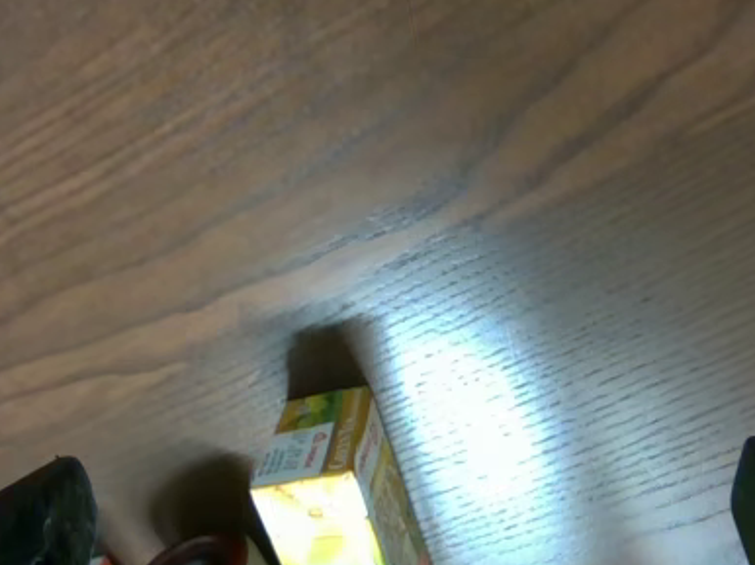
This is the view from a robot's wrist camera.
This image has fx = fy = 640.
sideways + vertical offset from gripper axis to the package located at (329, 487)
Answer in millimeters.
left 24 millimeters / down 85 millimeters
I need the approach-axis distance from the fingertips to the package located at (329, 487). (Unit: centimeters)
9.4 centimeters
